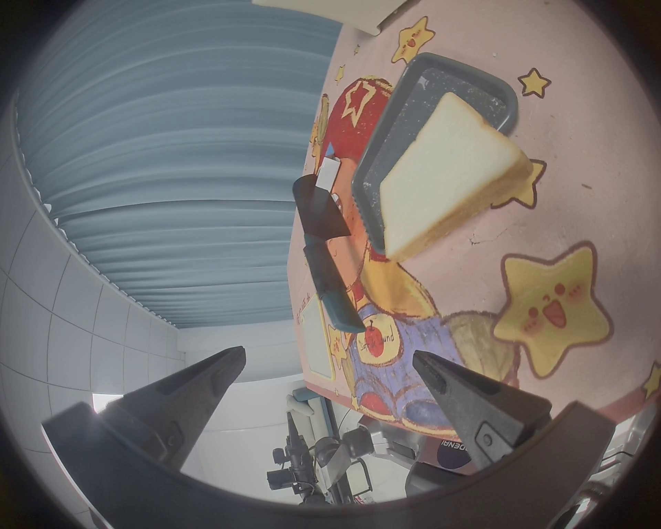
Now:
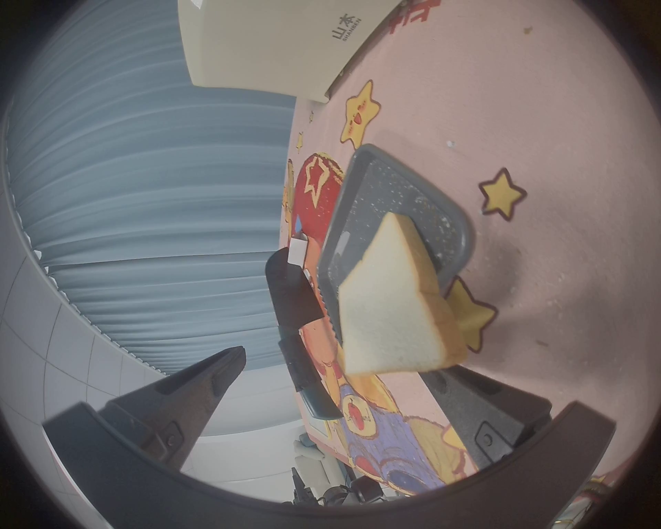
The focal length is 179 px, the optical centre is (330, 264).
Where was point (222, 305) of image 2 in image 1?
[233, 254]
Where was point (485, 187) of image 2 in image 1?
[523, 79]
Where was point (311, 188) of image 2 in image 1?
[351, 111]
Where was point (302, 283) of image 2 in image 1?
[329, 205]
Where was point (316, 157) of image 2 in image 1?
[360, 81]
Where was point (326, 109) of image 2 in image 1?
[375, 40]
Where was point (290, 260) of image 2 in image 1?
[318, 184]
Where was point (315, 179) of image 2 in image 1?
[357, 101]
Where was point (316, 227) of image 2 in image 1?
[354, 144]
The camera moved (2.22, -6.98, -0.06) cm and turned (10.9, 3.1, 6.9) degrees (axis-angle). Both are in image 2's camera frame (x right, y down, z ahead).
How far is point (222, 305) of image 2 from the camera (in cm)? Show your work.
Match in image 1: (233, 254)
Lens distortion: too large to triangulate
Depth ~ 142.5 cm
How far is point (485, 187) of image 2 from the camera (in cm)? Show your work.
Match in image 1: (523, 79)
Lens distortion: too large to triangulate
Depth ~ 5.8 cm
